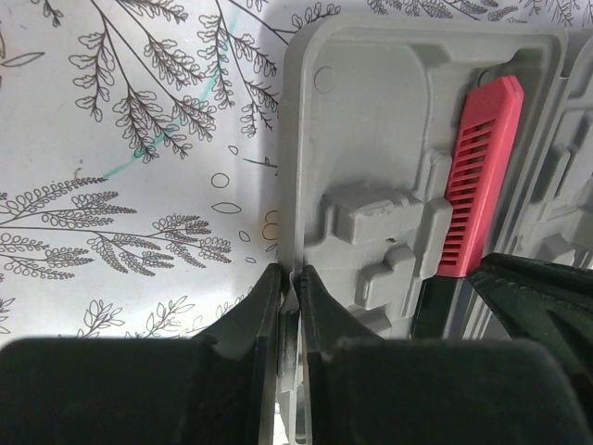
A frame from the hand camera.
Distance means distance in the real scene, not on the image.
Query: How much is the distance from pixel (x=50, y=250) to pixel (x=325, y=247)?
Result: 9.6 centimetres
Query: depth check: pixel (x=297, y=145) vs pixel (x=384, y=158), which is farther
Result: pixel (x=384, y=158)
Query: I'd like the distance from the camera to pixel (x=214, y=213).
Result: 13.1 centimetres
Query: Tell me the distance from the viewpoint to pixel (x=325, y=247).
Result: 14.9 centimetres
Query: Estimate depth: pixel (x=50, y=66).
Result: 9.1 centimetres
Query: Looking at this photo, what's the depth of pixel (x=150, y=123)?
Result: 10.8 centimetres
